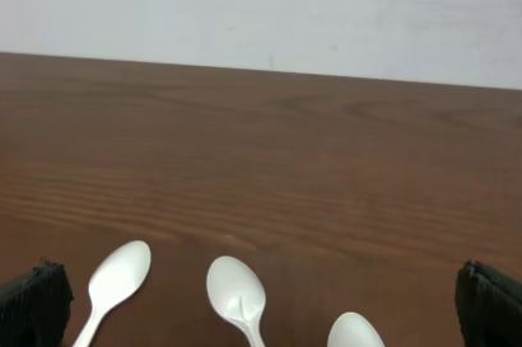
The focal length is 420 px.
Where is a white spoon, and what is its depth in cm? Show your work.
Location: (237, 296)
Endpoints: (231, 322), (265, 296)
Apparent size = √((265 - 231)² + (322 - 296)²) = 43 px
Actual size ≈ 2.9 cm
Distance from the camera = focal length · actual size / apparent size = 420 · 2.9 / 43 = 28.3 cm
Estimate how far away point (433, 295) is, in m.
0.288
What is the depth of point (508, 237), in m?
0.339
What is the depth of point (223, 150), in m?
0.435
